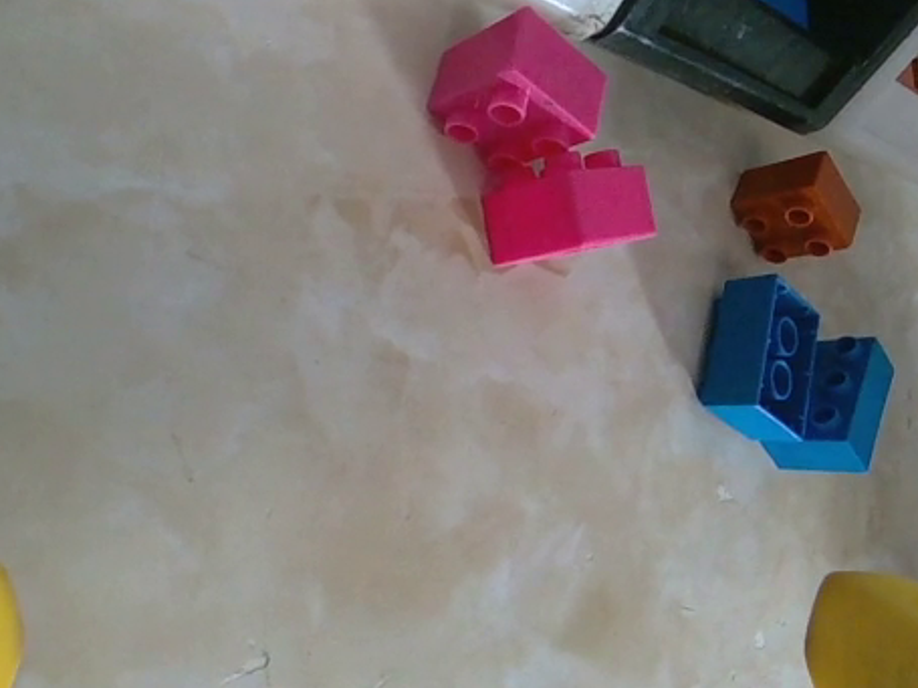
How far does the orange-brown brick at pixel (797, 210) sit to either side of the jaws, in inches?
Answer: right 5.4
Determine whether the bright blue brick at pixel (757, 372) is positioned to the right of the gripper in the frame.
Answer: yes
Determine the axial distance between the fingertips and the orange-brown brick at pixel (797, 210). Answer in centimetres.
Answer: 20.2
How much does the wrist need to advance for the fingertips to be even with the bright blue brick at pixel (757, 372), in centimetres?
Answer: 15.2
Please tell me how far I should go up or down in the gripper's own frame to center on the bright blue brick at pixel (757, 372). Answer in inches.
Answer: down 2.1
